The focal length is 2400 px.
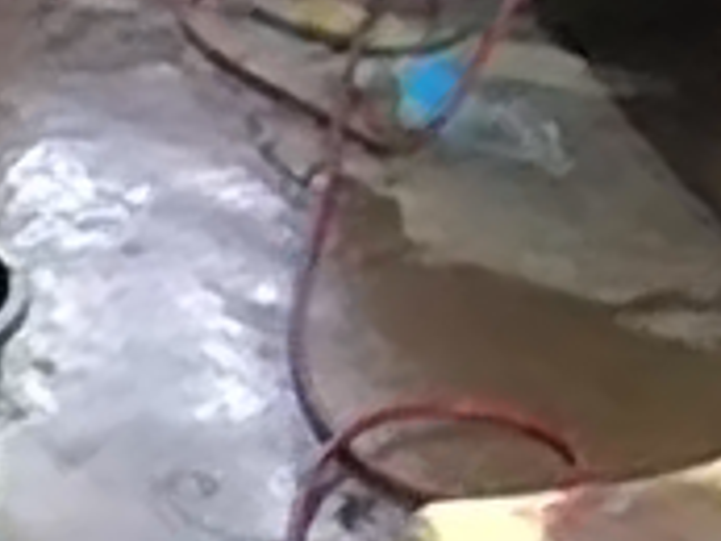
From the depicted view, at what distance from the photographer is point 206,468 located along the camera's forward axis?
5.846 ft

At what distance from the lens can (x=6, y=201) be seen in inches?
88.03

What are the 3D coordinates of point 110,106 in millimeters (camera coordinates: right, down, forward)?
(-265, -175, 2556)

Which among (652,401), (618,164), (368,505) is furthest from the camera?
(618,164)

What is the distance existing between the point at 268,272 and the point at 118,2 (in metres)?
0.609

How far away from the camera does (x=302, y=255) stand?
211.6 cm

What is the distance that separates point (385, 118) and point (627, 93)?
0.221m

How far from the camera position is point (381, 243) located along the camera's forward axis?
210.7 cm

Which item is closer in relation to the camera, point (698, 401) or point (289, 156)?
point (698, 401)

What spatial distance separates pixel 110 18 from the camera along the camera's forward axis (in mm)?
2624

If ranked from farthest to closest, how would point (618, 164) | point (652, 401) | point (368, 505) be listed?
point (618, 164) → point (652, 401) → point (368, 505)

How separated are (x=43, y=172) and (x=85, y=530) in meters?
0.447

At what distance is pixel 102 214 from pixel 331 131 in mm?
226

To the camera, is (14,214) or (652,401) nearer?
(652,401)

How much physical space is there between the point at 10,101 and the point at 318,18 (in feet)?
1.779

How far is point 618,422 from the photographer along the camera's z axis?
1.999m

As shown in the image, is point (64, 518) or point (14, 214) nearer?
point (64, 518)

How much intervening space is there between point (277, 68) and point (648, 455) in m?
0.635

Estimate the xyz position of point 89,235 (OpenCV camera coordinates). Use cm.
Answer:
(-25.0, -3.3, 222.8)

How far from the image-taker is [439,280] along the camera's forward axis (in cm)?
210.3

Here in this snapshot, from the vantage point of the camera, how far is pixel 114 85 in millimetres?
2554

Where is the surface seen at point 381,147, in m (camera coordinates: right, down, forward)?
(0.019, -0.113, 2.200)

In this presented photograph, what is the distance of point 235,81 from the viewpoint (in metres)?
2.431
